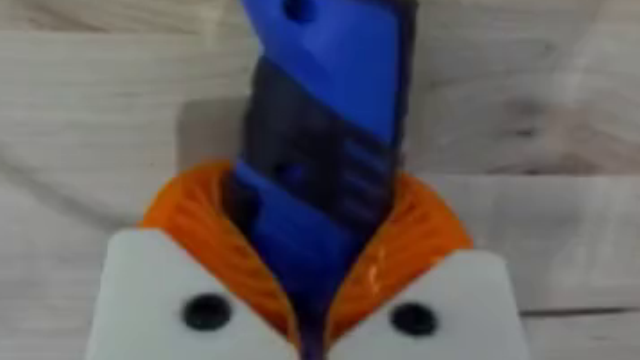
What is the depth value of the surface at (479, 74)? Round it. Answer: 8 in
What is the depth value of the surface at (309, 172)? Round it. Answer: 7 in
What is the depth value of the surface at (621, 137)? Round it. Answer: 8 in
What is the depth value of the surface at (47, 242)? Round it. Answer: 8 in
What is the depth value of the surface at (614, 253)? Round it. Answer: 9 in
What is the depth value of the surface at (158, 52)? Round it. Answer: 7 in
